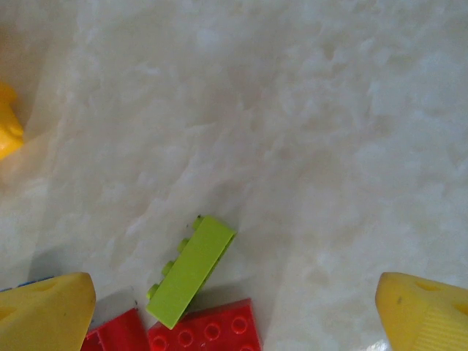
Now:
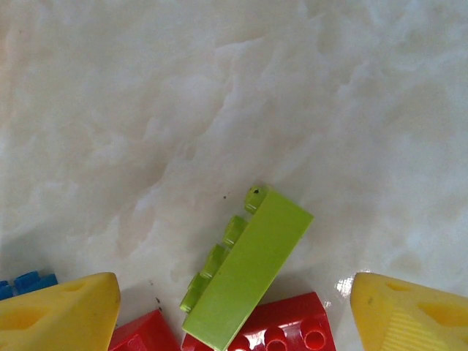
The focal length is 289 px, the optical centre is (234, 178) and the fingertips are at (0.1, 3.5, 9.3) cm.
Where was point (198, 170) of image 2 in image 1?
[170, 206]
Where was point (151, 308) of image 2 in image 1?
[130, 307]
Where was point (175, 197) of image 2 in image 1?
[154, 225]
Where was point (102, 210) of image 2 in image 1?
[104, 233]
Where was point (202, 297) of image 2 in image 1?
[158, 288]
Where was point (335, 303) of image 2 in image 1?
[265, 306]
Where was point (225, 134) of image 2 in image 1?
[189, 183]
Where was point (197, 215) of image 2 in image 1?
[168, 238]
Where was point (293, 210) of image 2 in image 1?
[221, 227]
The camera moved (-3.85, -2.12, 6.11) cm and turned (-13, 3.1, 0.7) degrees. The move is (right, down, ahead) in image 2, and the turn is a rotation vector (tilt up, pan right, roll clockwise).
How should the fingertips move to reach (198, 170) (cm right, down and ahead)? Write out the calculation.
Same point in image 1: (170, 206)
Lens distortion: small
Without the rotation = (170, 206) rotated by (13, -3.1, -0.7) degrees = (153, 141)
Parallax in x = 153 − 198 = -45 px
Pixels from centre = 153 − 234 = -81 px
Depth = (focal length × move right − pixels from centre × move ahead) / parallax = (289 × (-3.85) − (-81) × 6.11) / (-45) = (-1112.65 − (-494.91)) / (-45) = -617.74 / (-45) = 13.7 cm
Right of the camera = (x − centre x) × depth / focal length = (198 − 234) × 13.7 / 289 = -1.7 cm
Down from the camera = (y − centre y) × depth / focal length = (170 − 178) × 13.7 / 289 = -0.4 cm
Offset = (right, down, depth) − fingertips = (-1.7, -0.4, 13.7) − (0.1, 3.5, 9.3) = (-1.8, -3.9, 4.4) cm
Between the fingers? no
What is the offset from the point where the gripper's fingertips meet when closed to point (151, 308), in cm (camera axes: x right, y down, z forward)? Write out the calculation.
Same point in image 1: (130, 307)
Lens distortion: small
Without the rotation = (130, 307) rotated by (13, -3.1, -0.7) degrees = (121, 237)
Parallax in y = 237 − 308 = -71 px
Pixels from centre = 237 − 178 = 59 px
Depth = (focal length × move down − pixels from centre × move ahead) / parallax = (289 × (-2.12) − 59 × 6.11) / (-71) = (-612.68 − 360.49) / (-71) = -973.17 / (-71) = 13.7 cm
Right of the camera = (x − centre x) × depth / focal length = (151 − 234) × 13.7 / 289 = -3.9 cm
Down from the camera = (y − centre y) × depth / focal length = (308 − 178) × 13.7 / 289 = 6.2 cm
Offset = (right, down, depth) − fingertips = (-3.9, 6.2, 13.7) − (0.1, 3.5, 9.3) = (-4.0, 2.7, 4.4) cm
Between the fingers? no
